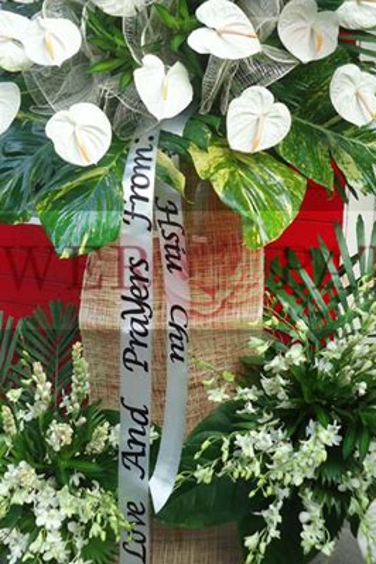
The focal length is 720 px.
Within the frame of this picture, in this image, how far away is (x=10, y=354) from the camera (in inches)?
86.4

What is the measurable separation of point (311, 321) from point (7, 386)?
925mm

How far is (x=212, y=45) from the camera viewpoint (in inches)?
56.1

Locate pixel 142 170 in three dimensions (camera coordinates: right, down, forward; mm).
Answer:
(-98, -238, 1528)

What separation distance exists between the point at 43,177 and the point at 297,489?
1.02 meters

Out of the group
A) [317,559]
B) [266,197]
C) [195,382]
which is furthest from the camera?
[317,559]

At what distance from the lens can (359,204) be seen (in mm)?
2747

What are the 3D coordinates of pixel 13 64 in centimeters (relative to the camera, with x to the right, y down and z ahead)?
(-37, -47, 153)

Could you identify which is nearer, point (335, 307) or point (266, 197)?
point (266, 197)

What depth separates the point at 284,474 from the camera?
5.70ft

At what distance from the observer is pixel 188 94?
4.97 feet

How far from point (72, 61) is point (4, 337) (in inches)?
37.4

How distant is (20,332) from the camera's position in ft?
7.38

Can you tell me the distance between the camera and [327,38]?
4.92ft

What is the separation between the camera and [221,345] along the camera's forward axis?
76.0 inches

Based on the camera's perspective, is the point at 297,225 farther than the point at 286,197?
Yes

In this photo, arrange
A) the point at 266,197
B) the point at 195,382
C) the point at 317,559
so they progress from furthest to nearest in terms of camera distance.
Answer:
the point at 317,559
the point at 195,382
the point at 266,197

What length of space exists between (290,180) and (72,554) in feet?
3.49

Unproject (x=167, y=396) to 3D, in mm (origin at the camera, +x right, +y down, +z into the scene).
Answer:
(-51, 282, 1798)

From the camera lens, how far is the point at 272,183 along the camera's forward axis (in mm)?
1573

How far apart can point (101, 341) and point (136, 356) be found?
0.20 meters

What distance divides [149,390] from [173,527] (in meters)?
0.49

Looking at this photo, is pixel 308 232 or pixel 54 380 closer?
pixel 54 380
